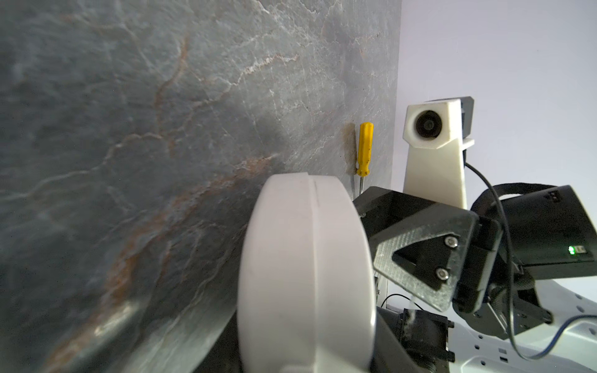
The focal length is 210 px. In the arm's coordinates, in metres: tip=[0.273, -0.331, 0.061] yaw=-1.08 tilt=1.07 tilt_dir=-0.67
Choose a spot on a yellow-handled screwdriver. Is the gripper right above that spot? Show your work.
Yellow-handled screwdriver: pixel (365, 136)
Spot straight below the gripper: (233, 275)
Offset right in the picture ~ 0.202 m
Offset up in the picture ~ 0.088 m
Picture right, in the arm's axes = (cos(yaw), sin(yaw)) = (cos(-1.08), sin(-1.08)) = (0.471, -0.882)
Picture up, in the arm's axes = (-sin(yaw), cos(yaw)) = (0.882, 0.471)
Move = offset right * picture right + offset up * picture up = 0.202 * (0.471, -0.882) + 0.088 * (0.882, 0.471) = (0.173, -0.137) m
Goal = tip + move = (0.273, -0.331) + (0.173, -0.137) = (0.446, -0.468) m
Distance to move = sqrt(0.173**2 + (-0.137)**2) = 0.221 m
Lined up (within 0.02 m)? 0.221 >= 0.02, so no
